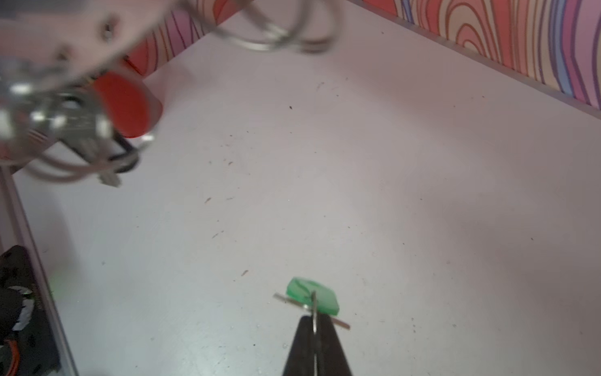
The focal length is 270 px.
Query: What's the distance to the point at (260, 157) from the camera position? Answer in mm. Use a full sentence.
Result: The point at (260, 157) appears at a camera distance of 443 mm.
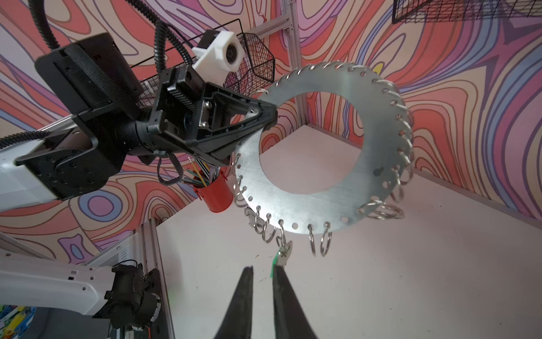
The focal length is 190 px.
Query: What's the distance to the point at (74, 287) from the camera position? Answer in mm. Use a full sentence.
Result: The point at (74, 287) appears at a camera distance of 324 mm.
